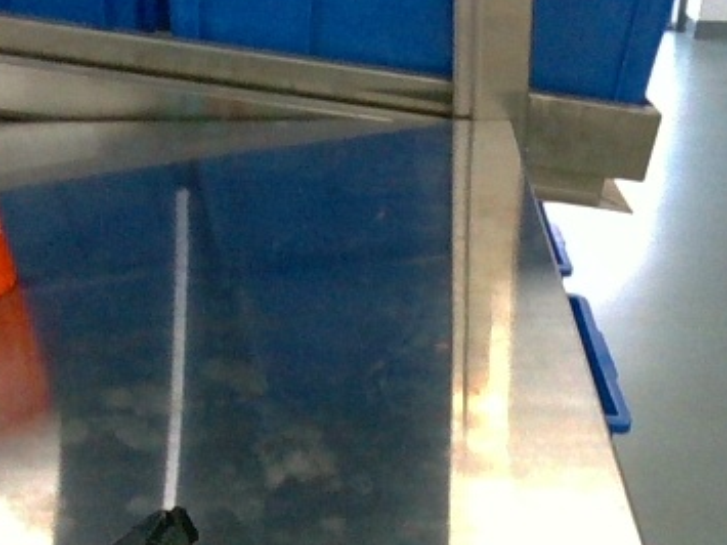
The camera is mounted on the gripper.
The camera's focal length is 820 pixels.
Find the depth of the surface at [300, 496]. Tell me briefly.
28.9 cm or so.

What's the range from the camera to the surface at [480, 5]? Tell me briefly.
Roughly 68.1 cm.

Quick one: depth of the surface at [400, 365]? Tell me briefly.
36.8 cm, roughly.

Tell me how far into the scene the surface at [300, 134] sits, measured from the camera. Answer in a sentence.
The depth is 70.5 cm.

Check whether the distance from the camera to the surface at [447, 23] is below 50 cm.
No.

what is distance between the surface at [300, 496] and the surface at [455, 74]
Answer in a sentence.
They're about 50.3 cm apart.

